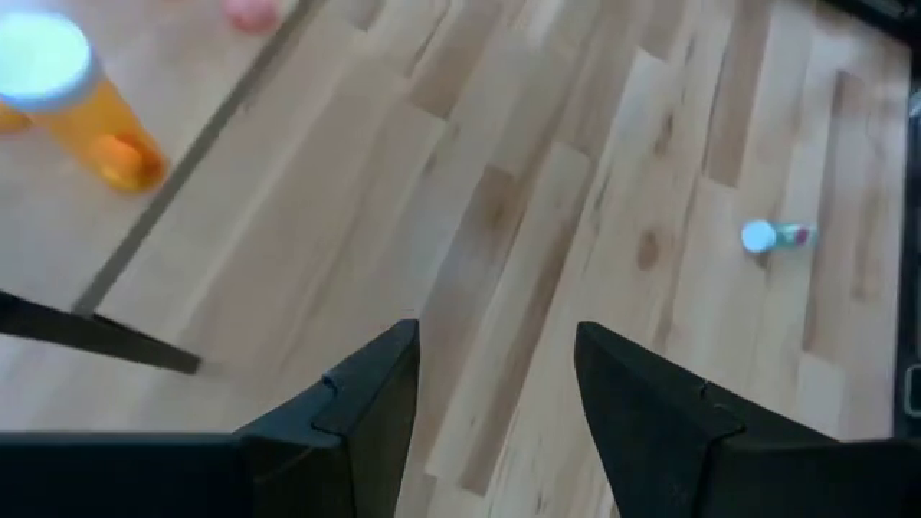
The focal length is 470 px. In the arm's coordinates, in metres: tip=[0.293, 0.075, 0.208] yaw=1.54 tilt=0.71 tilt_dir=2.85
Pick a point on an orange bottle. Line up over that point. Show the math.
Orange bottle: at (55, 85)
Spot straight below the gripper: (410, 397)
Gap right in the picture ≈ -0.114 m
Gap up in the picture ≈ 0.063 m
Picture right, in the arm's axes = (cos(yaw), sin(yaw)) = (cos(1.54), sin(1.54)) = (0.031, 1.000)
Picture up, in the arm's axes = (-sin(yaw), cos(yaw)) = (-1.000, 0.031)
Move = gap right * picture right + gap up * picture up = -0.114 * (0.031, 1.000) + 0.063 * (-1.000, 0.031) = (-0.067, -0.112) m
New position = tip + move = (0.293, 0.075) + (-0.067, -0.112) = (0.226, -0.037) m
Length of the move = sqrt((-0.067)^2 + (-0.112)^2) = 0.131 m
Lined up to begin with (within 0.02 m)? 0.131 >= 0.02, so no
